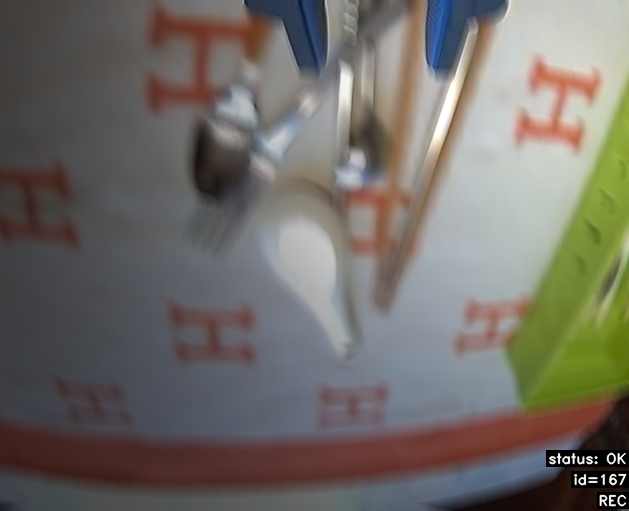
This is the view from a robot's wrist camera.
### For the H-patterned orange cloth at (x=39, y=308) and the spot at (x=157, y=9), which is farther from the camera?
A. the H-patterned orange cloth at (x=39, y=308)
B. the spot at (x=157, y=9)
A

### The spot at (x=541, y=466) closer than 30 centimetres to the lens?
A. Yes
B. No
B

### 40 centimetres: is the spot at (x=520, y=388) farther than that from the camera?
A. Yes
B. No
B

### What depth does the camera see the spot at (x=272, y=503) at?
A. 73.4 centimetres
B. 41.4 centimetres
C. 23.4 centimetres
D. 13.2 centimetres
B

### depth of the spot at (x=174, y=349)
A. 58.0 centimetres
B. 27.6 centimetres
B

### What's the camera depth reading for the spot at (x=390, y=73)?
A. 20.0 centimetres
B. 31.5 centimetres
A

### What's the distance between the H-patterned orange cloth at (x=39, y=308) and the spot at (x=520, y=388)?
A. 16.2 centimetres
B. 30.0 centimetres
B

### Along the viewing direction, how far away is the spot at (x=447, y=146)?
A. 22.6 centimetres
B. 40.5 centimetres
A

